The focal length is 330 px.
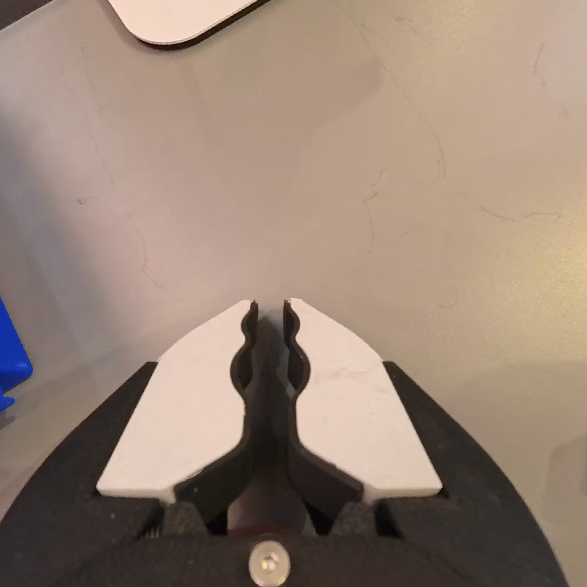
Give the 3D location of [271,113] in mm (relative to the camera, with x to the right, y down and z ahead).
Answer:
(-12, -87, 177)

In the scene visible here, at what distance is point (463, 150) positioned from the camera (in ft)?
0.550

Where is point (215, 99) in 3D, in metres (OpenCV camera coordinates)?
(-0.041, -0.097, 0.181)

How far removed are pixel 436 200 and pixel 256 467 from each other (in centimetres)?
14.1

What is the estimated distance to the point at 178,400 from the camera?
7.7 centimetres

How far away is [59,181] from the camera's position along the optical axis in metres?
0.170

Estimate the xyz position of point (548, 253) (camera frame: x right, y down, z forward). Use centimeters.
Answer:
(10.7, -1.5, 15.2)

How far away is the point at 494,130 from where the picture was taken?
0.170 meters

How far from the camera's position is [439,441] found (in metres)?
0.071

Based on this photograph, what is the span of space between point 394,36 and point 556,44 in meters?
0.075

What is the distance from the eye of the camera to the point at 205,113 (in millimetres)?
178

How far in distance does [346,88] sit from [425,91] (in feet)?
0.122

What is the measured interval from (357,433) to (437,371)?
0.264 feet

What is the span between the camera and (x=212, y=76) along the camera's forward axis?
0.185m

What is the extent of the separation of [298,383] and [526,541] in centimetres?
6.2

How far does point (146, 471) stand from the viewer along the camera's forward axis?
6.0 centimetres

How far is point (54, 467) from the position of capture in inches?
2.34

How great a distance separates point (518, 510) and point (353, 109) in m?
0.173
